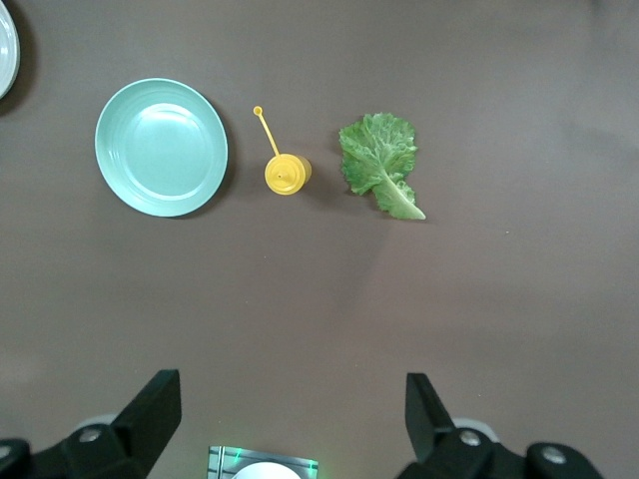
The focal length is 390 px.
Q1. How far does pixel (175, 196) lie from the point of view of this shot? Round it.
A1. Maybe 59 cm.

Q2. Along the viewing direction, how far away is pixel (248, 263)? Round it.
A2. The depth is 62 cm.

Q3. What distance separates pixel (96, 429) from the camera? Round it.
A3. It's roughly 11 cm from the lens.

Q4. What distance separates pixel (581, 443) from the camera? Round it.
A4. About 66 cm from the camera.

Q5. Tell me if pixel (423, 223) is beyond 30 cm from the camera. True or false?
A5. true

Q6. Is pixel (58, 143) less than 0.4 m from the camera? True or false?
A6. false

